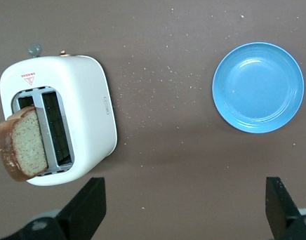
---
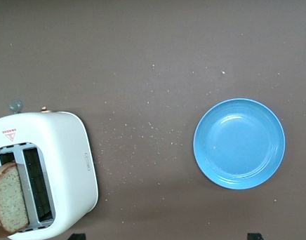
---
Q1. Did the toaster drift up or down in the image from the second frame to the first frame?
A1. Up

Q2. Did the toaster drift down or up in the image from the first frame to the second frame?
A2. Down

